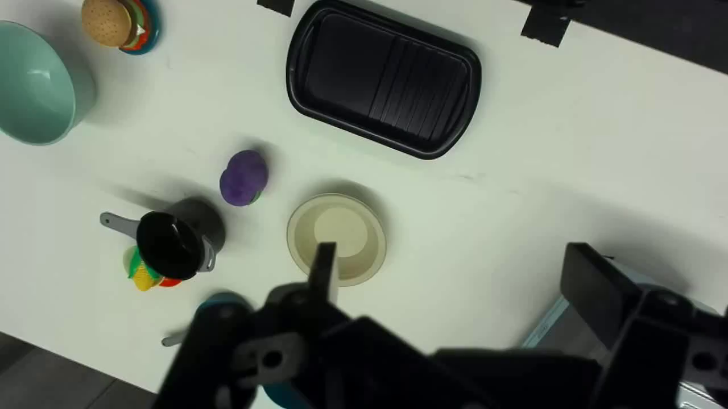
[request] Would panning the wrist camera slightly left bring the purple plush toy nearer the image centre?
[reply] Yes
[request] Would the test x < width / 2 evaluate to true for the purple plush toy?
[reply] Yes
